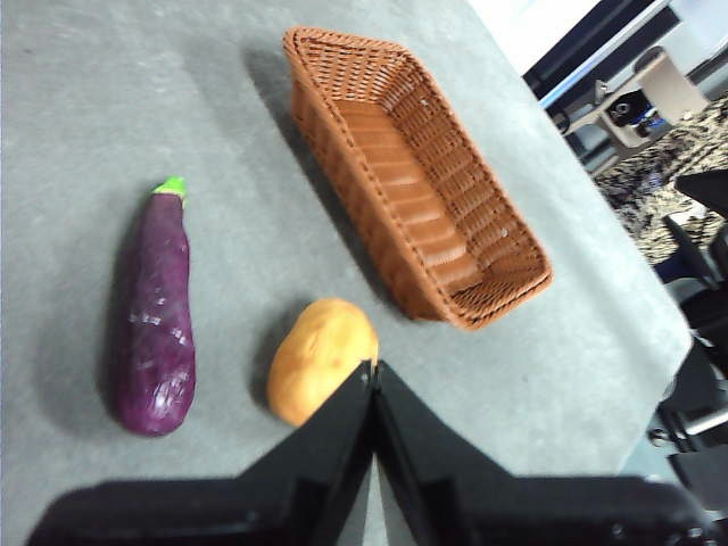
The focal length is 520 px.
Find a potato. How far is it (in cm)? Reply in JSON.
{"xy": [332, 336], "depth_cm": 30.4}
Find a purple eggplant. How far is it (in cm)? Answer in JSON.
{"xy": [155, 369], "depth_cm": 24.3}
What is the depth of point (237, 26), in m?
0.492
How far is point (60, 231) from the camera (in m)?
0.292
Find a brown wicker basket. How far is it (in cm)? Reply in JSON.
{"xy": [458, 258], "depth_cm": 51.2}
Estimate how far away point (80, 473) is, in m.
0.241
